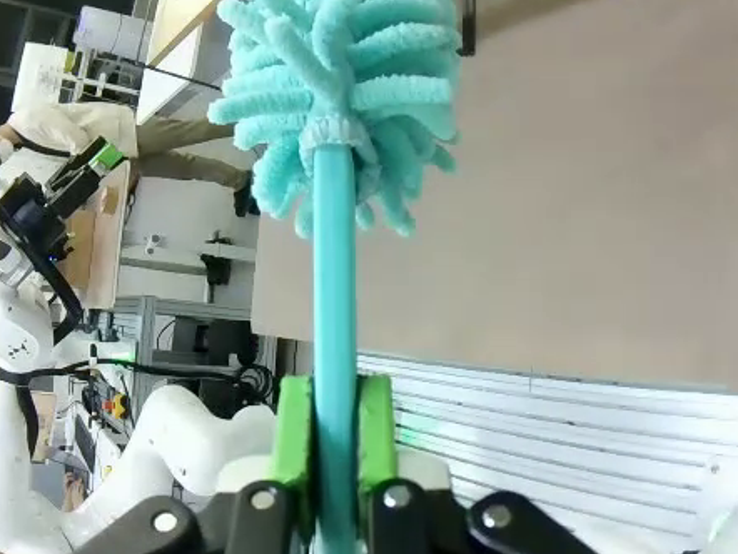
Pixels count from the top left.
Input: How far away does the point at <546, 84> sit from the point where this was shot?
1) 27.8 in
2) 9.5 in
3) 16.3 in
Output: 1
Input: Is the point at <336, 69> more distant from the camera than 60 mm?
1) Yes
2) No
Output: 1
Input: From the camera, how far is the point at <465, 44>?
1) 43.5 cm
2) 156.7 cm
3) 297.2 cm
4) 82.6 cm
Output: 4
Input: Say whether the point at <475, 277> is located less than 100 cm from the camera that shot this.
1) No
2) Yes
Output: 2
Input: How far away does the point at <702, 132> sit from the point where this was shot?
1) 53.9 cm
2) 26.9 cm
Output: 1
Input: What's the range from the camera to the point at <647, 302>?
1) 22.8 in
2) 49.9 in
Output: 1
